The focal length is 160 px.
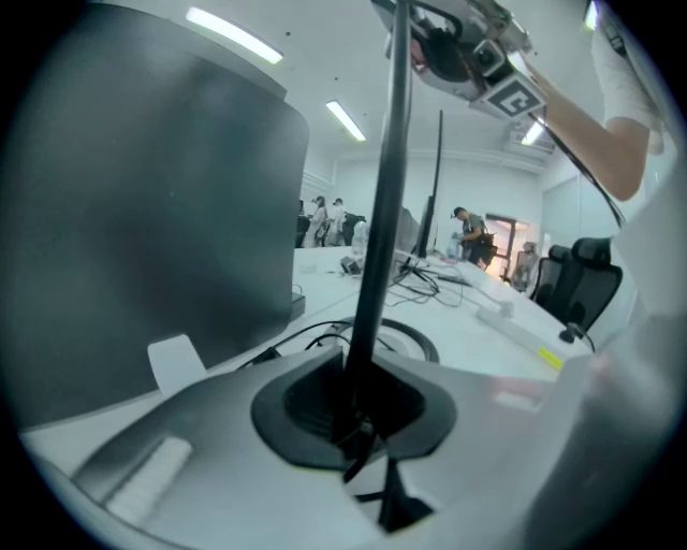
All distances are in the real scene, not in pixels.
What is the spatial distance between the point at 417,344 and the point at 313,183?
4.180 metres

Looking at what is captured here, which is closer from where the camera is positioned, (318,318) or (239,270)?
(239,270)

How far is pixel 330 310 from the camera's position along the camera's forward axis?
0.286 m

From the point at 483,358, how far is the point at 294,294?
305 mm

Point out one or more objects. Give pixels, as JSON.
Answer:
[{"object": "thin stem", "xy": [378, 215]}]

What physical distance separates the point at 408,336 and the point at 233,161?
0.941 feet

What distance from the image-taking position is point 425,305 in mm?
354

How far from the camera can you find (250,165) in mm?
103

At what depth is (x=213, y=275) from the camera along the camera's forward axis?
102mm

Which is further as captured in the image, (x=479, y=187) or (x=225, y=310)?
(x=479, y=187)

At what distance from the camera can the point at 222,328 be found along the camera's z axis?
0.379ft

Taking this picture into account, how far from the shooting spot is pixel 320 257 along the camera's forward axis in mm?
789

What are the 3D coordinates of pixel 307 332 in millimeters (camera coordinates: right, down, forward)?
(-52, 83, 212)

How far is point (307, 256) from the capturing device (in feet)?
2.566

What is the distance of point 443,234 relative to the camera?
122.49 inches

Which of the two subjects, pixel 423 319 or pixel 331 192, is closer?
pixel 423 319

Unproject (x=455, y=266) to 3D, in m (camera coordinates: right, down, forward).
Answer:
(0.841, -0.040, 1.098)

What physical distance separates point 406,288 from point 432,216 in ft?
0.736
